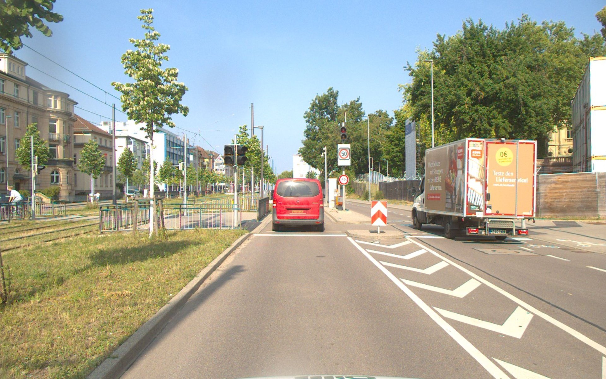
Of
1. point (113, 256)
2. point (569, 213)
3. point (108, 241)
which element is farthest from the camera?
point (569, 213)

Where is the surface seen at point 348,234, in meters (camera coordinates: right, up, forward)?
(1.36, -1.54, 17.10)

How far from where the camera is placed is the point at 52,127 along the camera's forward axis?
7879 centimetres

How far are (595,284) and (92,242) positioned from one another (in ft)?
42.5

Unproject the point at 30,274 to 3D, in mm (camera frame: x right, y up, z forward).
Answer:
(-4914, -1477, 9008)

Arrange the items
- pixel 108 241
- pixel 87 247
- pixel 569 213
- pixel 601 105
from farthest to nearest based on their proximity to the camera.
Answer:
pixel 601 105 → pixel 569 213 → pixel 108 241 → pixel 87 247

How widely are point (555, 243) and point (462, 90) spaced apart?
1194 inches

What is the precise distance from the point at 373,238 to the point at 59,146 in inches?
2957

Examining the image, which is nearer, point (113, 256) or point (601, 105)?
point (113, 256)

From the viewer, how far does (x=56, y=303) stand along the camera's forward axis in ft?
20.9

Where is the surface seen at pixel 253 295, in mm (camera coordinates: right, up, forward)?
(-776, -1485, 7276)

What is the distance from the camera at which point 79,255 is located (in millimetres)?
11806

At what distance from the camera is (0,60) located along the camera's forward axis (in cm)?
623

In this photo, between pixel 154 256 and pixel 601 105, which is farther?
pixel 601 105

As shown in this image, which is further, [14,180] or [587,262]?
[14,180]

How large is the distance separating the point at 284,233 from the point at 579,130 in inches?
1228

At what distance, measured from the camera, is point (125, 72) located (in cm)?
1434

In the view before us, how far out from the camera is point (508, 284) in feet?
27.2

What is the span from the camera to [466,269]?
9838 mm

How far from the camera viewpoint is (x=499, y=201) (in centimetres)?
1461

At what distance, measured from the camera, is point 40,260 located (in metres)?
11.6

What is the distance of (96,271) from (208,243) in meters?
4.14

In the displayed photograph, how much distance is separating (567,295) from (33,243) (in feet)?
49.5
